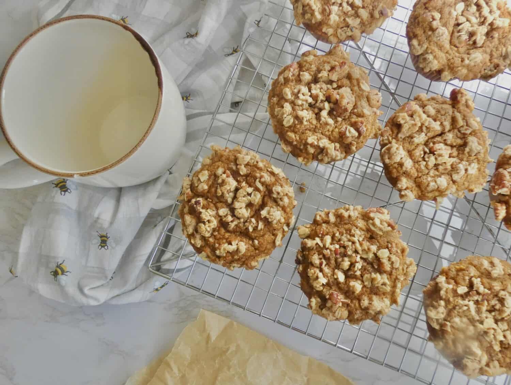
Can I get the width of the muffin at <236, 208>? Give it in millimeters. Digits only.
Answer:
74
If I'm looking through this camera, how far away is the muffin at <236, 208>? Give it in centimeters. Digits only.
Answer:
38.4
